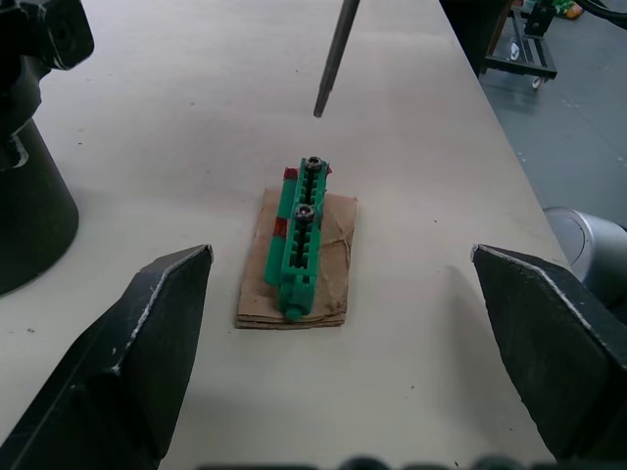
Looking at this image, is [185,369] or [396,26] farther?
[396,26]

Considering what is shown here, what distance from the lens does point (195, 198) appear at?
0.133 meters

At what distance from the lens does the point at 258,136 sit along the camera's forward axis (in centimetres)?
16.0

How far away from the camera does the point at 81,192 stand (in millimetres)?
130

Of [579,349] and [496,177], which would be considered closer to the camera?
[579,349]

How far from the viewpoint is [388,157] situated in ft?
0.509

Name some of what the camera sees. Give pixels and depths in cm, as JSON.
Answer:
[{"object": "green screw holder", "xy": [300, 233], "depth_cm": 10.2}]

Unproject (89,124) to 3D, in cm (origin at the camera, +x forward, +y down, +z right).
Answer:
(15.8, -4.6, -9.3)

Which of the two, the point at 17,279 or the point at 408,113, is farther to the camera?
the point at 408,113

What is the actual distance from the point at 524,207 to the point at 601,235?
0.185 metres

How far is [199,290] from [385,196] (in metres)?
0.076

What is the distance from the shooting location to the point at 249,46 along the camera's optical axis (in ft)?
0.731

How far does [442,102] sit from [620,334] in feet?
0.505

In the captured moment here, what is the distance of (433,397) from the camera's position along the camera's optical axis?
0.299 ft

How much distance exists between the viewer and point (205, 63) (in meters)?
0.205

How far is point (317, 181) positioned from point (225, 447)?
0.072 metres

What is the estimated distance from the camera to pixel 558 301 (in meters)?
0.068

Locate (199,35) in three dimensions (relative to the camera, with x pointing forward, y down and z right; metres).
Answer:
(0.230, -0.120, -0.068)
